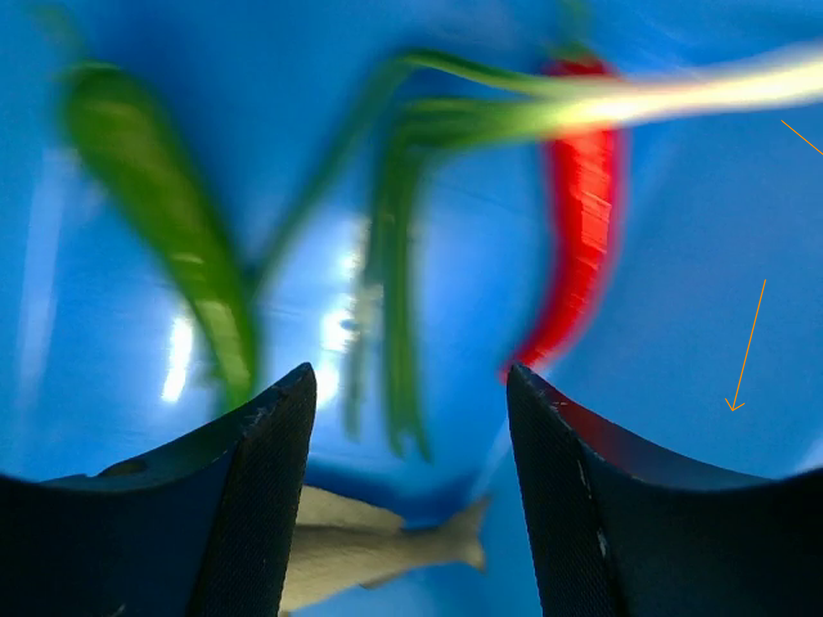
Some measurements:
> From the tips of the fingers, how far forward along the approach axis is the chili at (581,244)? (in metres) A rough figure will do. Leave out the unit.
0.09
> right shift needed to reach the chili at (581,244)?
Yes.
